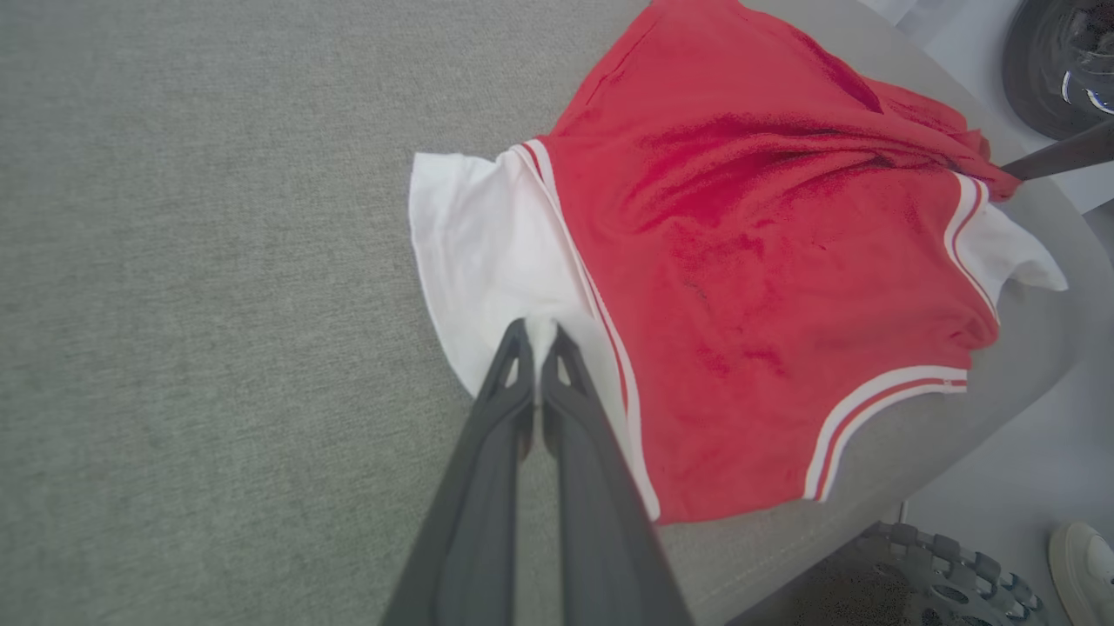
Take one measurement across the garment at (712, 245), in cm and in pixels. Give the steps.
True span ≈ 23.1 cm
Endpoints: (585, 81), (855, 430)
Apparent span = √((855 − 585)² + (430 − 81)²) = 441 px
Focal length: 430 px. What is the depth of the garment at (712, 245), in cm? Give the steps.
Depth = focal length × true span / apparent span = 430 × 23.1 / 441 = 22.5 cm
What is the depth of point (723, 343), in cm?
19.7
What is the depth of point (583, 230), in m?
0.192
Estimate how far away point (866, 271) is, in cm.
23.5
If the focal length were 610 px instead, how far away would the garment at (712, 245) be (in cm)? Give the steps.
Depth = focal length × true span / apparent span = 610 × 23.1 / 441 = 32.0 cm
